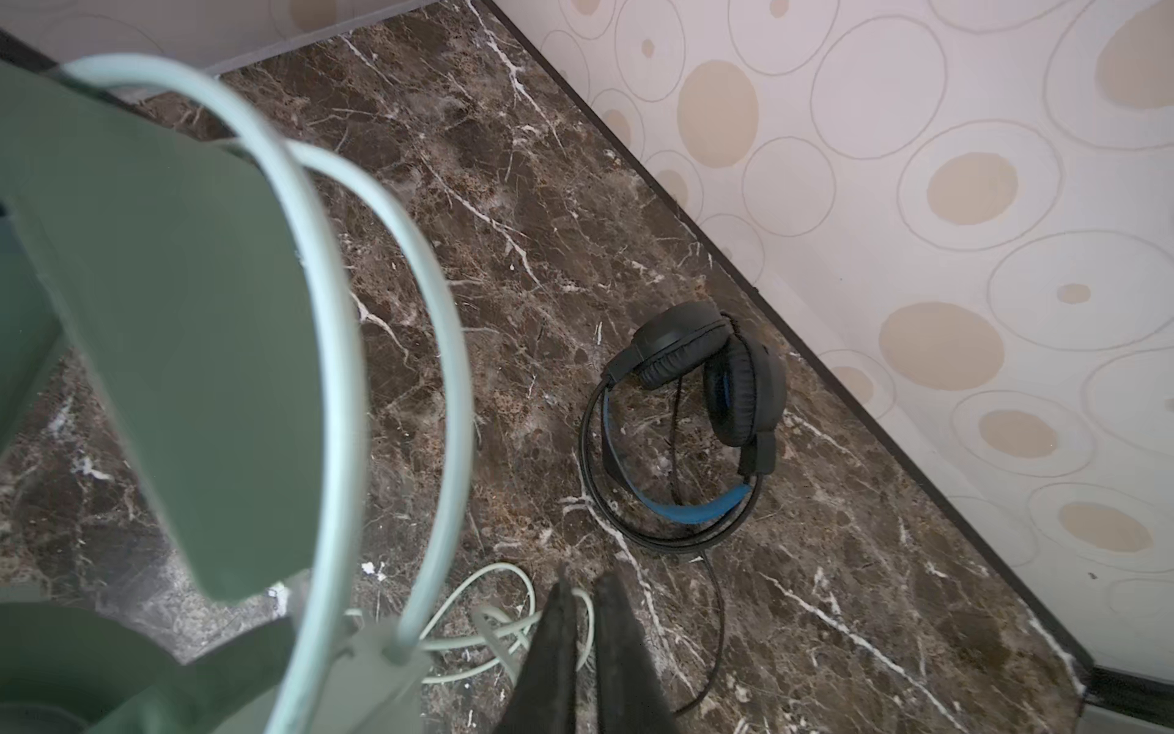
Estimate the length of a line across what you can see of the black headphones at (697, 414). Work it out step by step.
Real span ≈ 21.1 cm
Endpoints: (611, 521), (757, 341)
Span in pixels = √((757 − 611)² + (521 − 341)²) = 232 px
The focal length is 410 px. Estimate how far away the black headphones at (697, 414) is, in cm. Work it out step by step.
Distance from the camera = focal length × real span ÷ span in pixels = 410 × 21.1 ÷ 232 = 37.3 cm
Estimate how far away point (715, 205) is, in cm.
53.4
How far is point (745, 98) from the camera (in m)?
0.436
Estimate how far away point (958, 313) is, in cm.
40.1
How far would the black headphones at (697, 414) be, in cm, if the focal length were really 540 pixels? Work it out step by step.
Distance from the camera = focal length × real span ÷ span in pixels = 540 × 21.1 ÷ 232 = 49.1 cm
